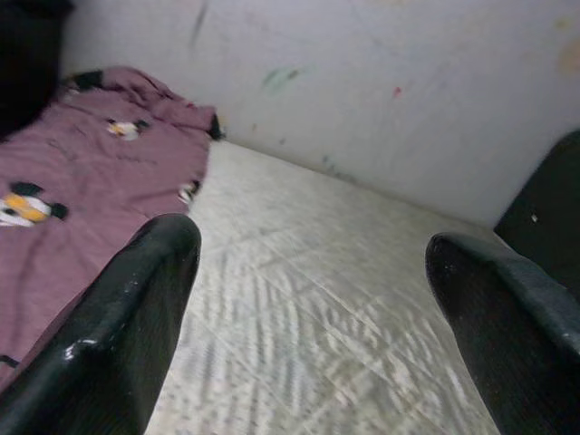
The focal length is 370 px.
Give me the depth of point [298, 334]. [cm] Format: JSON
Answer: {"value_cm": 65.1}
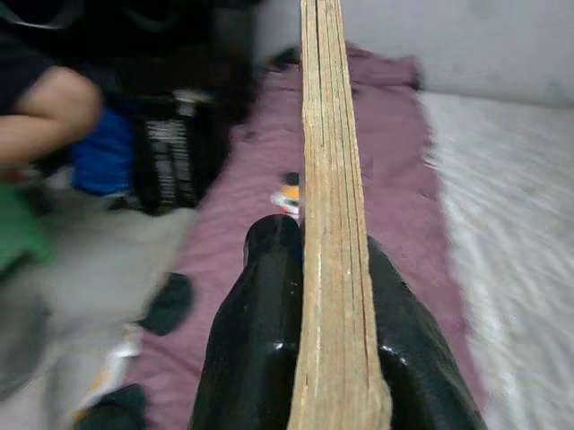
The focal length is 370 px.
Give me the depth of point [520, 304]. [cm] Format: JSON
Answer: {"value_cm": 51.2}
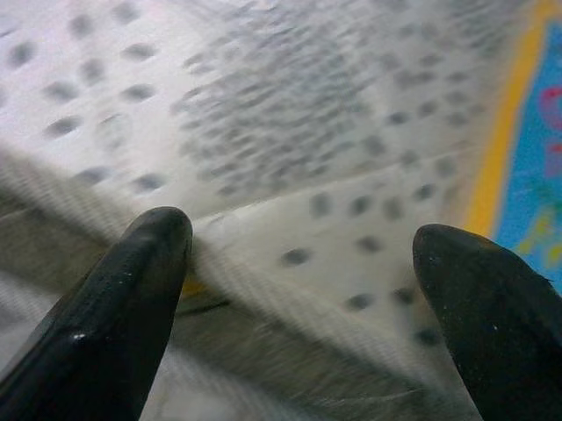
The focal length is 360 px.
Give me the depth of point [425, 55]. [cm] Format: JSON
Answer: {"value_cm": 14.9}
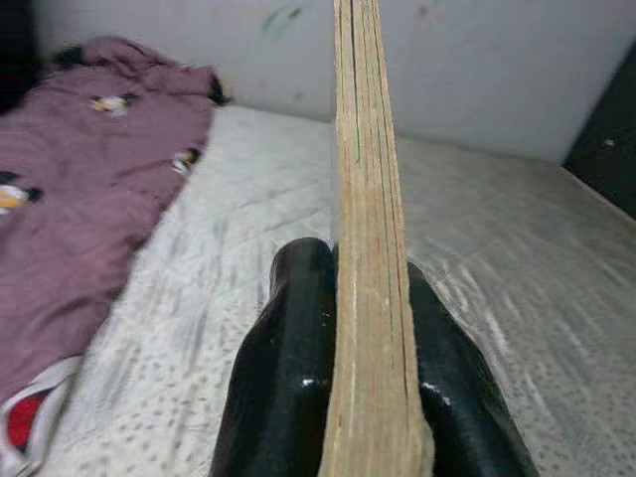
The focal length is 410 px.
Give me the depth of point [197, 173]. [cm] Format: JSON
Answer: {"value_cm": 89.1}
